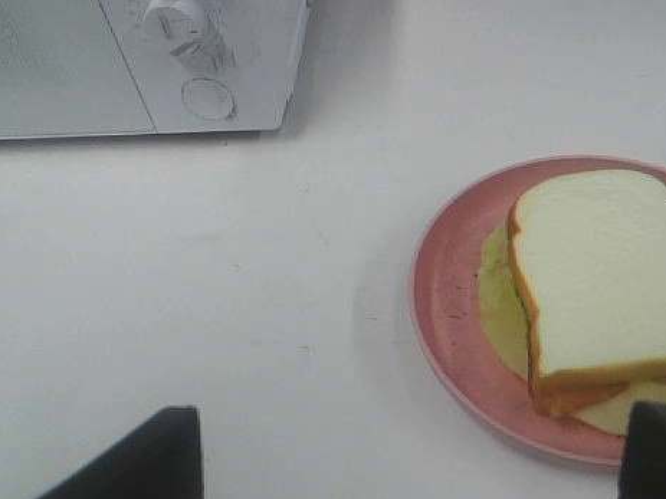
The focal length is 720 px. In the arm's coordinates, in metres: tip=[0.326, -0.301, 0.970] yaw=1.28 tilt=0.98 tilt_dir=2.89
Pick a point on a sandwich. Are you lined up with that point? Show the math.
Sandwich: pixel (625, 286)
Going straight down, the gripper lands: below the image
Error right in the image ≈ 0.102 m
Error up in the image ≈ 0.158 m
Image right, in the arm's axes = (cos(yaw), sin(yaw)) = (cos(1.28), sin(1.28)) = (0.287, 0.958)
Image up, in the arm's axes = (-sin(yaw), cos(yaw)) = (-0.958, 0.287)
Move = error right * image right + error up * image up = 0.102 * (0.287, 0.958) + 0.158 * (-0.958, 0.287) = (-0.122, 0.143) m
Target = tip + move = (0.326, -0.301) + (-0.122, 0.143) = (0.204, -0.158) m
Distance to move = sqrt((-0.122)^2 + 0.143^2) = 0.188 m
Lined up (within 0.02 m)? 0.188 >= 0.02, so no
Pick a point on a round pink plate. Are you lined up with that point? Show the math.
Round pink plate: pixel (439, 299)
Going straight down, the gripper lands: below the image
Error right in the image ≈ 0.010 m
Error up in the image ≈ 0.180 m
Image right, in the arm's axes = (cos(yaw), sin(yaw)) = (cos(1.28), sin(1.28)) = (0.287, 0.958)
Image up, in the arm's axes = (-sin(yaw), cos(yaw)) = (-0.958, 0.287)
Move = error right * image right + error up * image up = 0.010 * (0.287, 0.958) + 0.180 * (-0.958, 0.287) = (-0.170, 0.061) m
Target = tip + move = (0.326, -0.301) + (-0.170, 0.061) = (0.156, -0.240) m
Distance to move = sqrt((-0.170)^2 + 0.061^2) = 0.181 m
Lined up (within 0.02 m)? 0.181 >= 0.02, so no
